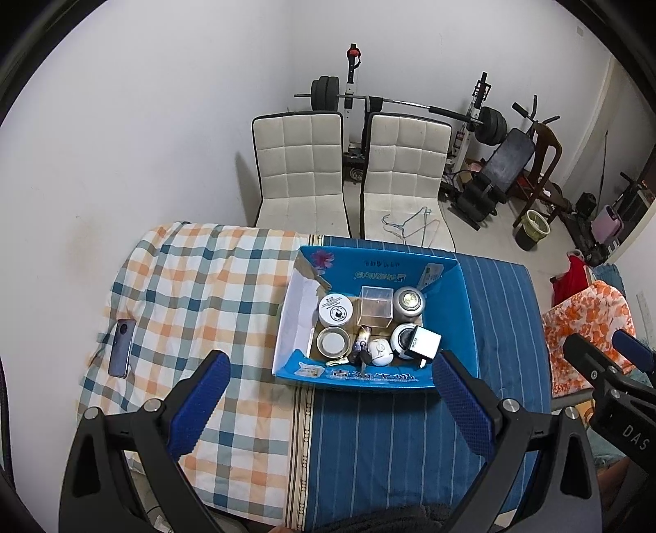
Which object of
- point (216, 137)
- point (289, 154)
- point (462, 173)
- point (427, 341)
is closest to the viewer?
point (427, 341)

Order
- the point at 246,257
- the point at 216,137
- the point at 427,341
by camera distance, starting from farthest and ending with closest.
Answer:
the point at 216,137 > the point at 246,257 > the point at 427,341

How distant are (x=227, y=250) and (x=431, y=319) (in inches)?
20.56

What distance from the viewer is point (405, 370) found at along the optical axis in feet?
1.45

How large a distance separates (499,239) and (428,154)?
1127 mm

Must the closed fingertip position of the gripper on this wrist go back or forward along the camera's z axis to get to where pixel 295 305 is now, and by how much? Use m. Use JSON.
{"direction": "forward", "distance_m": 0.341}

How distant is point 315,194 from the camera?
1.19 metres

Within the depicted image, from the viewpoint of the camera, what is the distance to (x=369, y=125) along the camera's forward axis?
0.94 meters

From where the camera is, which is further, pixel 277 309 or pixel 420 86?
pixel 420 86

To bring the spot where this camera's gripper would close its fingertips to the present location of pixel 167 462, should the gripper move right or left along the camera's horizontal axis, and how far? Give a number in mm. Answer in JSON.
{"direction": "left", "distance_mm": 44}

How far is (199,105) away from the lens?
0.67 meters

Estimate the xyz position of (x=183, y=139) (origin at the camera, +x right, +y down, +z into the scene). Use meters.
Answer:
(-0.509, -0.482, 0.659)

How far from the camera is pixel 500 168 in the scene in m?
1.45

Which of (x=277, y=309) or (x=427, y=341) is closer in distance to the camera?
(x=427, y=341)

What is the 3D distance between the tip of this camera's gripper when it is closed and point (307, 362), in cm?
35.3

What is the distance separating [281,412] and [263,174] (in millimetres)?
1027

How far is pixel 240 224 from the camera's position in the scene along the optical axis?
131.9cm

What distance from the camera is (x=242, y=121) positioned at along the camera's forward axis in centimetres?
104.8

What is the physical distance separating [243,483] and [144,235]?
0.70 meters

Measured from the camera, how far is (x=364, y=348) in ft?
1.57

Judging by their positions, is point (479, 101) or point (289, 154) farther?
point (479, 101)

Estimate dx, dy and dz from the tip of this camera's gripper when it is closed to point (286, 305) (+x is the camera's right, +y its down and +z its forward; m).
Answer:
(-0.076, 0.011, 0.299)

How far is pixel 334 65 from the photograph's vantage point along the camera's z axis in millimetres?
1472

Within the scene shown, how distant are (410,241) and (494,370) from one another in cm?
68.5

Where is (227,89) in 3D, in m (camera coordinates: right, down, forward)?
(-0.453, -0.833, 0.801)

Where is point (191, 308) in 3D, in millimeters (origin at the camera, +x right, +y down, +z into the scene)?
(-328, 69, 524)

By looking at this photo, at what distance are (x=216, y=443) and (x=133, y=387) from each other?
0.25 metres
